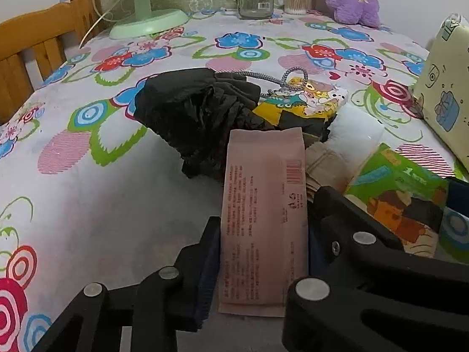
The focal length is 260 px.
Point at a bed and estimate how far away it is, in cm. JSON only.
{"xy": [62, 192], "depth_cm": 13.8}
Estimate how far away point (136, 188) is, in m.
0.147
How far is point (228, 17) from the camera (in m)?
0.484
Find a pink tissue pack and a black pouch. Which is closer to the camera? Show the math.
Pink tissue pack: pixel (264, 222), depth ≈ 10.9 cm
Black pouch: pixel (193, 112), depth ≈ 13.0 cm
Comparison: 10.9 < 13.0
Closer: pink tissue pack
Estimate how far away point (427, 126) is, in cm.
20.8
